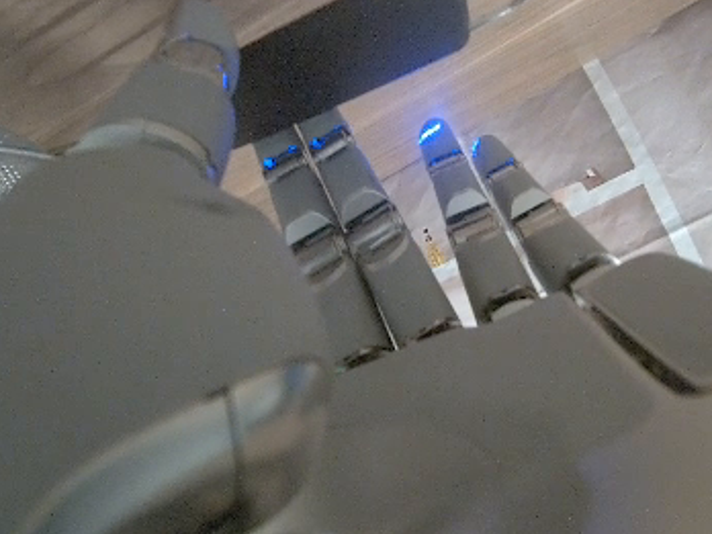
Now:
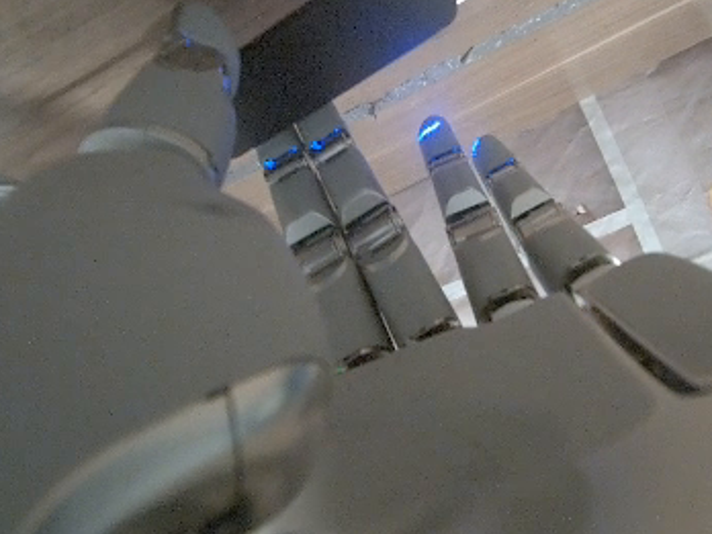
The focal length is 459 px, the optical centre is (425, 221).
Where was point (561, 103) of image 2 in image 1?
[564, 68]
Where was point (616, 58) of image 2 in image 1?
[618, 10]
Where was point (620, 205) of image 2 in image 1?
[630, 166]
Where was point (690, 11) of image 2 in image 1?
out of view
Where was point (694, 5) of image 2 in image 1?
out of view
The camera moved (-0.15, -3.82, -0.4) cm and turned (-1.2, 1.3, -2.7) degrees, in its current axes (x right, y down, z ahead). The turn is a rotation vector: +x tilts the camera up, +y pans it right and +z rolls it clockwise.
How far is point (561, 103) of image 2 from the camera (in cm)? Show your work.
Match in image 1: (564, 68)
Lens distortion: small, but non-square pixels can throw off triangulation
Estimated depth ≈ 47.4 cm
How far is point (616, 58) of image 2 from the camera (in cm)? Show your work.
Match in image 1: (618, 10)
Lens distortion: small, but non-square pixels can throw off triangulation
Estimated depth ≈ 40.8 cm
